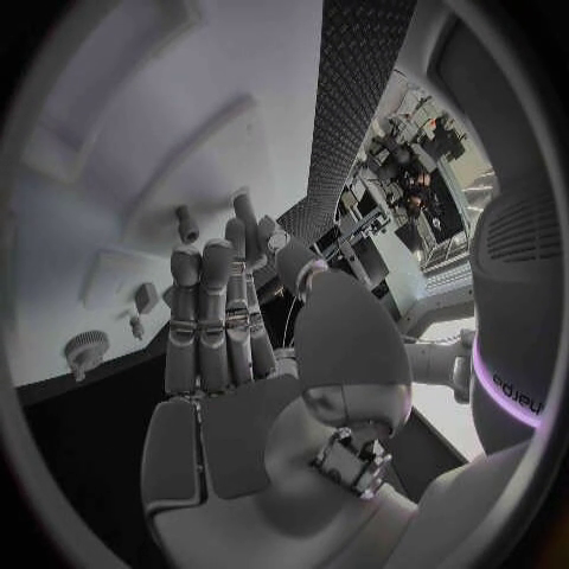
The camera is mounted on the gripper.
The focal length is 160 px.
<question>Please estimate how far the small peg at [189, 221] lies from the spot at [167, 212].</question>
<answer>0.019 meters.</answer>
<question>quick check: the small peg at [189, 221] or the spot at [139, 285] closer to cam?
1) the small peg at [189, 221]
2) the spot at [139, 285]</question>
<answer>1)</answer>
<question>distance camera the spot at [404, 238]
1) 5.326 meters
2) 2.449 meters
3) 1.126 meters</question>
<answer>2)</answer>
<question>What distance is there between the spot at [266, 138] and the spot at [404, 238]?
1) 0.818 meters
2) 3.403 meters
3) 1.669 meters</question>
<answer>2)</answer>
<question>The spot at [238, 155] — depth?
1) 0.152 meters
2) 0.240 meters
3) 0.096 meters</question>
<answer>3)</answer>
<question>Roughly how much farther back than the spot at [234, 148] is the spot at [287, 147]?
1) 0.032 meters
2) 0.135 meters
3) 0.052 meters
4) 0.084 meters</question>
<answer>1)</answer>
<question>How much distance separates the camera from the spot at [167, 212]?
1) 0.512 meters
2) 0.286 meters
3) 0.089 meters
4) 0.159 meters</question>
<answer>3)</answer>
